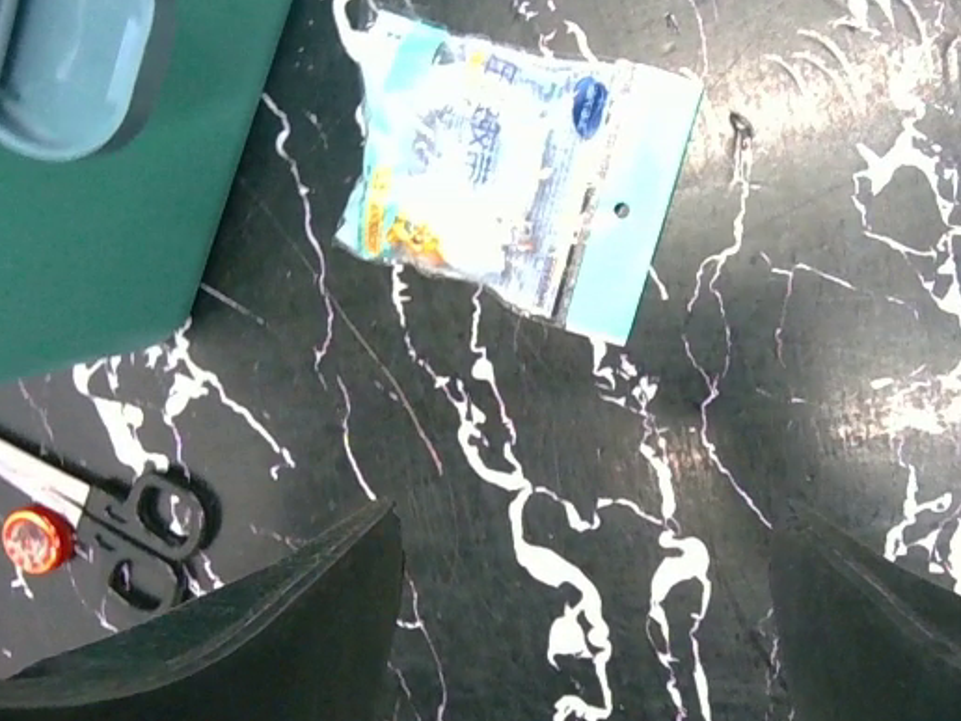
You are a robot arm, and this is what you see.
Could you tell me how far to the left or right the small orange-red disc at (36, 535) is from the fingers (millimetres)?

left 208 mm

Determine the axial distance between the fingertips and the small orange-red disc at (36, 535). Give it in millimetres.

around 81 mm

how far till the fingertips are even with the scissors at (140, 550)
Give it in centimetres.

around 7.5 cm

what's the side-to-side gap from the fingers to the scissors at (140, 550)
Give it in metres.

left 0.167 m

